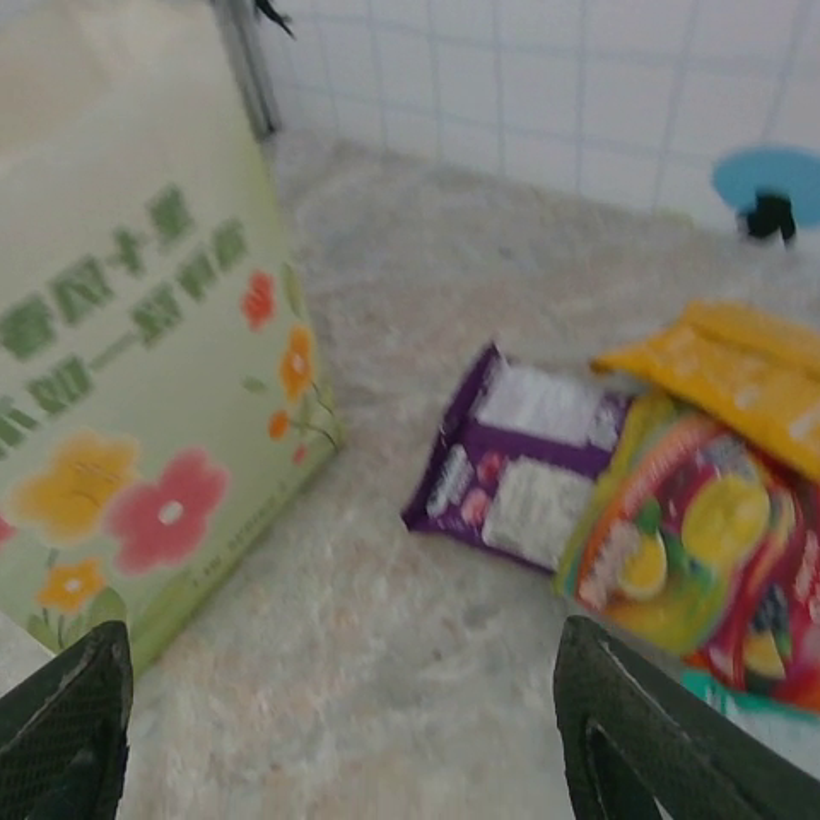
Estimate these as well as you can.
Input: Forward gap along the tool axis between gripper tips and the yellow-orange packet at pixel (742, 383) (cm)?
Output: 24.0
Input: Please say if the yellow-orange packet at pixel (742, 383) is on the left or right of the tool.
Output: right
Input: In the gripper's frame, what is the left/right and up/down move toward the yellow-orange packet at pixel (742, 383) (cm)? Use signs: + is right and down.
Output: [20.3, 6.2]
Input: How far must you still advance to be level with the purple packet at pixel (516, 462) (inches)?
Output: 9.6
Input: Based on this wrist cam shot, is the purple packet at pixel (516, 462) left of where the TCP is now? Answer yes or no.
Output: No.
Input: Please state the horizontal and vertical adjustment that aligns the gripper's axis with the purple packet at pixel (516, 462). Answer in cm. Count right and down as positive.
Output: [9.5, 11.0]
